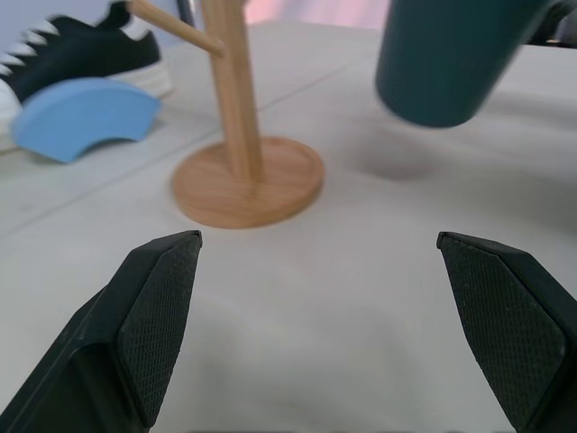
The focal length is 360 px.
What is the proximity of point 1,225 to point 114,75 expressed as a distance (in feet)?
0.658

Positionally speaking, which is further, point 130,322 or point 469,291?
point 469,291

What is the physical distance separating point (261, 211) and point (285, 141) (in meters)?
0.101

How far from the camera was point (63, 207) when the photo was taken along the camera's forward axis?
293 millimetres

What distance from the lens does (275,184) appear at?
27.9 centimetres

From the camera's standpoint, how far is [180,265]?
86 millimetres

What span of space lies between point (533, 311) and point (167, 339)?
0.072m

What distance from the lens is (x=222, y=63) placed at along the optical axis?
228mm

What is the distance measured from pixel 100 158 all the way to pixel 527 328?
37.5cm

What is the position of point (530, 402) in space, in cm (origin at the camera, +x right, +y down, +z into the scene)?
(4.4, 3.4, 6.4)

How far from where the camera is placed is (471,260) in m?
0.087

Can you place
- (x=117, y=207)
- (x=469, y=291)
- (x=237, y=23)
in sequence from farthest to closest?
(x=117, y=207) → (x=237, y=23) → (x=469, y=291)

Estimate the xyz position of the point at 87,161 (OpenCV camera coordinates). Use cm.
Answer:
(-19.8, -5.5, 34.8)

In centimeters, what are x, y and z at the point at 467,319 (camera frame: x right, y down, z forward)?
(4.5, 2.6, 8.8)

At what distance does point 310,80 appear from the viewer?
0.484m

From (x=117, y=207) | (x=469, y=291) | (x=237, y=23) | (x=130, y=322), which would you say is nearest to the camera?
(x=130, y=322)

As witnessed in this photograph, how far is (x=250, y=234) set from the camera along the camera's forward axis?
0.826 feet

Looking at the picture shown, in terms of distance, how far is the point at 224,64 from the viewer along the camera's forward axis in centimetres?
22.9

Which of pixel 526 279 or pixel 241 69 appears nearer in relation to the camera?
pixel 526 279

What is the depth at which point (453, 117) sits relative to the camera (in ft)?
0.768

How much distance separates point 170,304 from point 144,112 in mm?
313

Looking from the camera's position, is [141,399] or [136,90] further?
[136,90]

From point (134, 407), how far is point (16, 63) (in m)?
0.399
